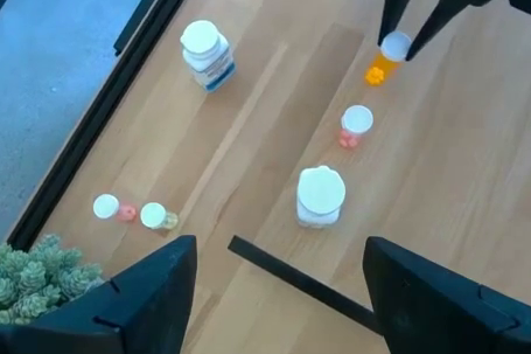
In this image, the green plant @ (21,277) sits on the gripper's left.
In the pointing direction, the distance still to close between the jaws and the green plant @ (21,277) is 191 mm.
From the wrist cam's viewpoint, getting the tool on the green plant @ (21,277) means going down.
